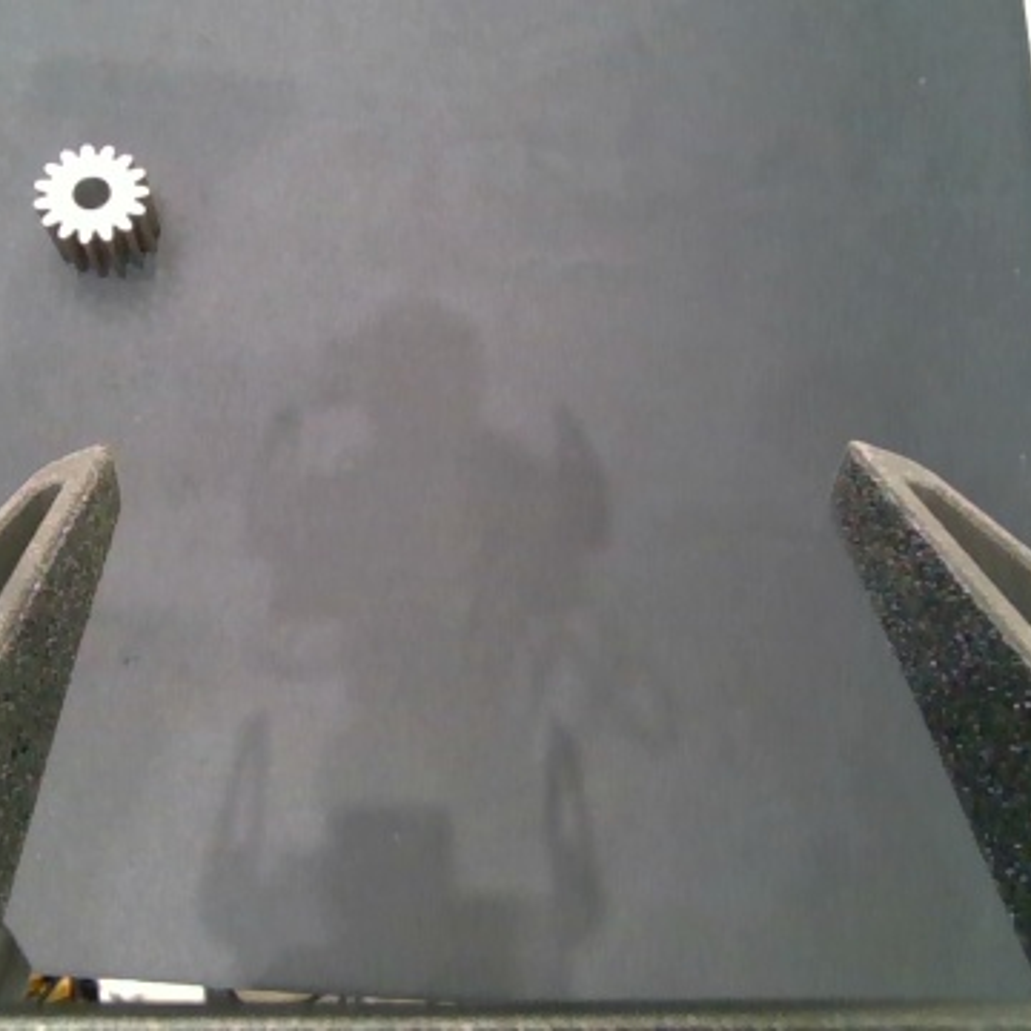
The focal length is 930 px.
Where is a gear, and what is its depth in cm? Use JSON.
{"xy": [95, 201], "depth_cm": 35.5}
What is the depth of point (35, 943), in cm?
30.6
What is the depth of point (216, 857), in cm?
31.6
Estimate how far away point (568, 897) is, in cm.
31.9
